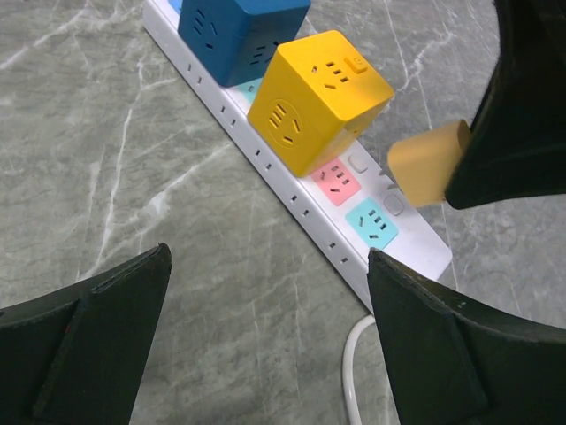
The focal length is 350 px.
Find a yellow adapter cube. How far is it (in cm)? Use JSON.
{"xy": [321, 93], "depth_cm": 18.8}
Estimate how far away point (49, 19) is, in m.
0.25
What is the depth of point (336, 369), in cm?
22.5
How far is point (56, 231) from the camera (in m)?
0.19
